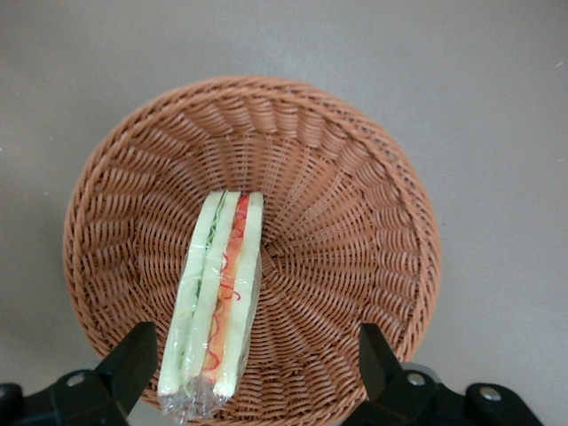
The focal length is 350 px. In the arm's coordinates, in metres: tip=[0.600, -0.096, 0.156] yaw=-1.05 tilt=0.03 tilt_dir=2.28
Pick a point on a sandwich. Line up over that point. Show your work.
Sandwich: at (216, 297)
Going straight down, the gripper lands at: (276, 249)
Error right in the picture ≈ -0.036 m
Error up in the picture ≈ -0.013 m
Picture right, in the arm's axes = (cos(yaw), sin(yaw)) = (cos(-1.05), sin(-1.05)) = (0.498, -0.867)
Picture up, in the arm's axes = (-sin(yaw), cos(yaw)) = (0.867, 0.498)
Move = error right · picture right + error up · picture up = -0.036 · (0.498, -0.867) + (-0.013) · (0.867, 0.498) = (-0.029, 0.025) m
New position = tip + move = (0.600, -0.096) + (-0.029, 0.025) = (0.571, -0.071) m
Distance to move = √((-0.029)² + 0.025²) = 0.038 m
Lined up to begin with (within 0.02 m)? 0.038 ≥ 0.02, so no
